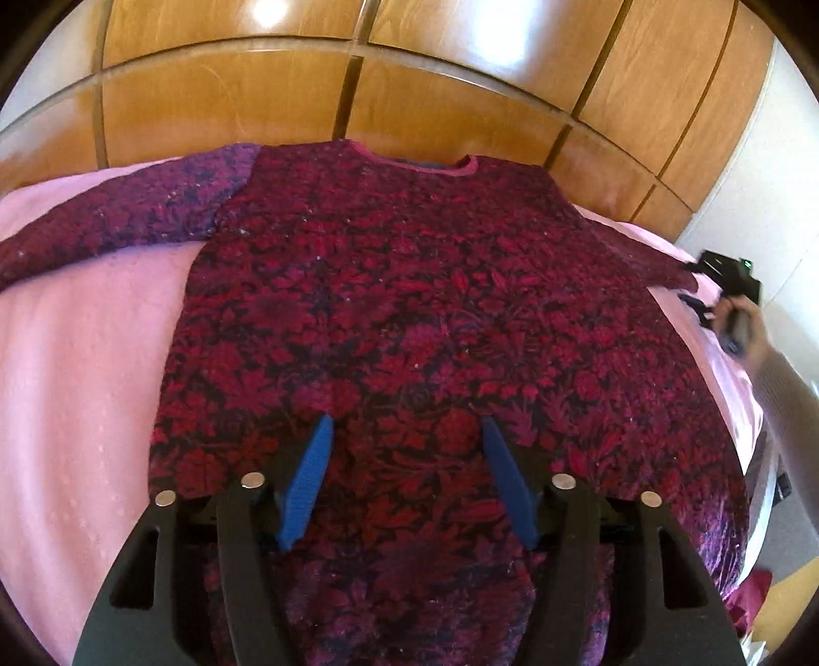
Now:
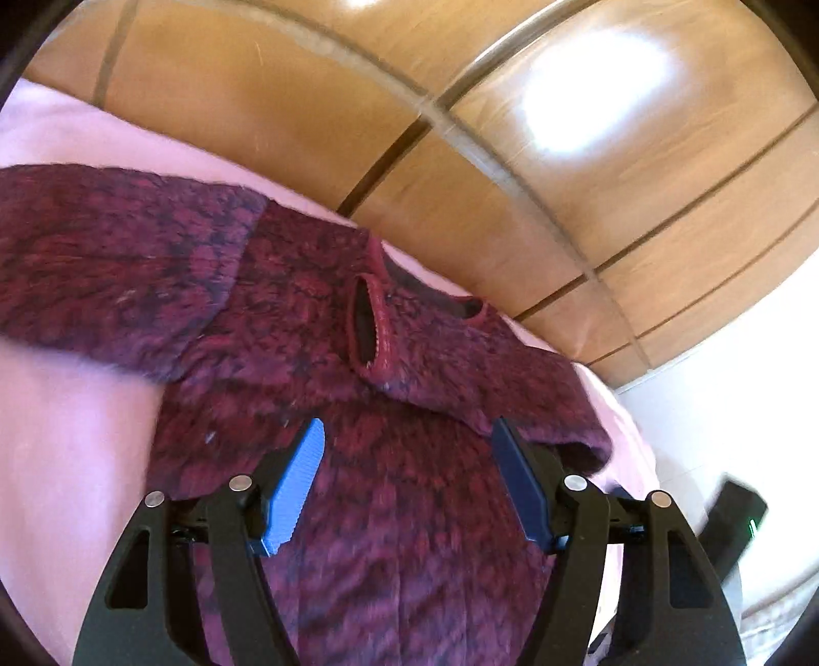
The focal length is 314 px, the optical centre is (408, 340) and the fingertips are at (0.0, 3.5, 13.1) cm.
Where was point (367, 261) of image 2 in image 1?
[353, 152]
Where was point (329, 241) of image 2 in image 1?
[317, 150]
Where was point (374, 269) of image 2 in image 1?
[360, 155]
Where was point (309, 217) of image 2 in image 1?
[297, 145]
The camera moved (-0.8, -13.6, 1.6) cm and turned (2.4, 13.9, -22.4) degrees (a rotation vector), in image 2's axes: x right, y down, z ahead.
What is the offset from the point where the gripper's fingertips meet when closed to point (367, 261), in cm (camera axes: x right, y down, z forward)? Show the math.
Same point in image 1: (353, 152)
Lens distortion: too large to triangulate
Depth ≈ 26.7 cm
Right of the camera ≈ -3.6 cm
Down from the camera ≈ -6.9 cm
From the fingertips = (right, down, depth) - fingertips = (-3.6, -6.9, 26.7) - (0.0, 3.5, 13.1) = (-3.6, -10.4, 13.6) cm
Would the fingertips close on that exact spot? no
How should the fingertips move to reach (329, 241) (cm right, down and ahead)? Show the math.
Same point in image 1: (317, 150)
Lens distortion: too large to triangulate
Depth ≈ 25.5 cm
Right of the camera ≈ -6.8 cm
Down from the camera ≈ -8.5 cm
From the fingertips = (right, down, depth) - fingertips = (-6.8, -8.5, 25.5) - (0.0, 3.5, 13.1) = (-6.8, -12.0, 12.4) cm
Would the fingertips close on that exact spot? no
